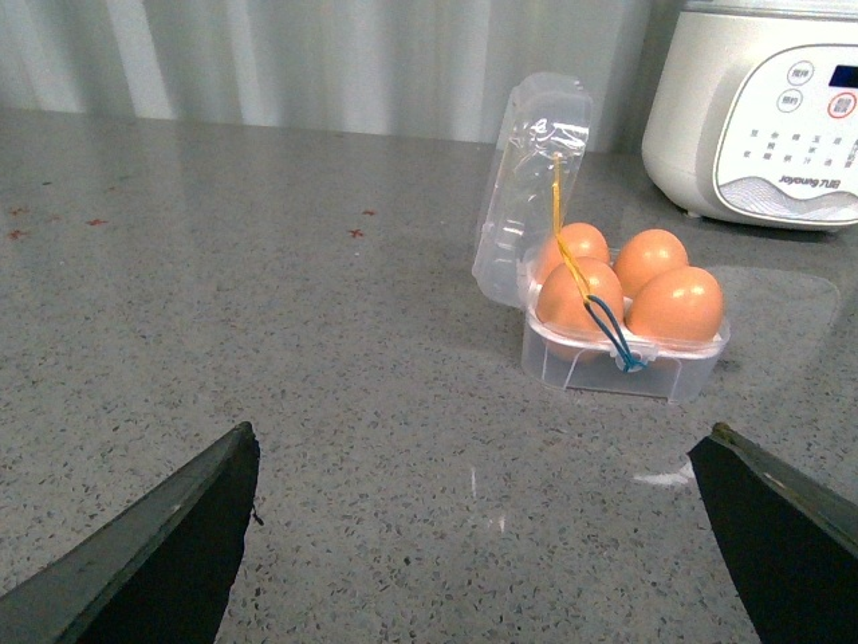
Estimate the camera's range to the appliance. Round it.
0.42 m.
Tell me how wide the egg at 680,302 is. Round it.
0.04 m.
